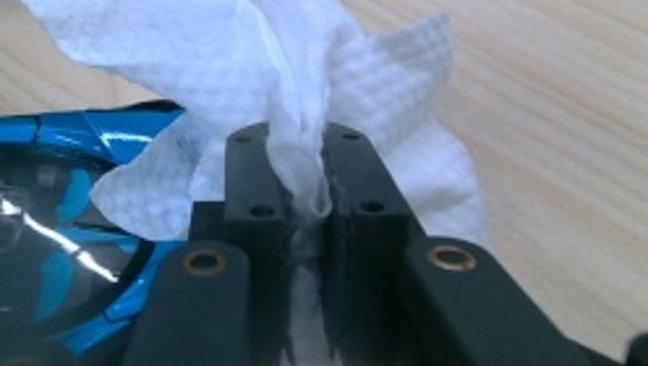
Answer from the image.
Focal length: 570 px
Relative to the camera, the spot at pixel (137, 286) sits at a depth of 10.4 centimeters.
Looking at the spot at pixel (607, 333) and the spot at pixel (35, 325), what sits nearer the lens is the spot at pixel (35, 325).
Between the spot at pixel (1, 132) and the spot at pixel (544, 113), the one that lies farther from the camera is the spot at pixel (544, 113).
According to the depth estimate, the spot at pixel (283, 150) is 8.7 centimeters from the camera.
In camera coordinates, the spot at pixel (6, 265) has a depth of 9.9 centimeters.
